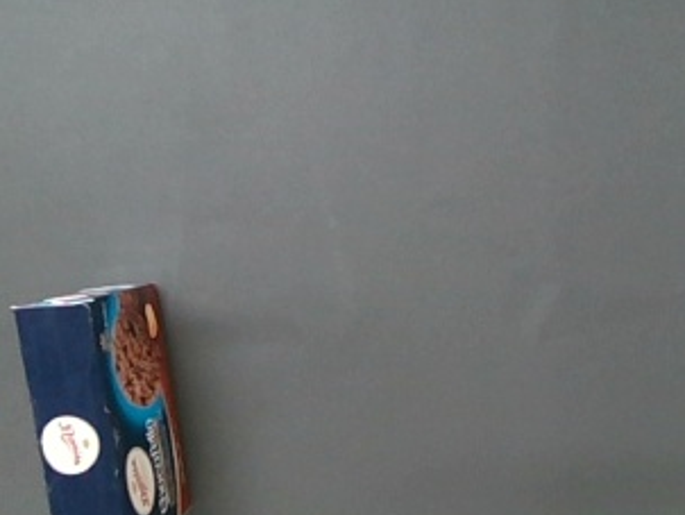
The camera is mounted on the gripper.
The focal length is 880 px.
- Depth order question: does point [66, 507] come after point [434, 345] going away from the camera? Reply YES or NO.
= NO
- Tell me how far into the scene point [203, 32] sits, measured from the camera. Report lengths in cm. No need to be exact. Just the number.
= 58
- Range to point [611, 361] (cm)? No need to be exact. Just the number.
= 56
- Point [536, 257] — depth (cm)? No need to be exact. Just the number.
= 57
- what depth is point [230, 178] at
Report lengths in cm. No need to be exact. Just the number.
= 58
- Please verify whether the lens is less than 20 centimeters from point [82, 488]. Reply YES or NO.
= NO
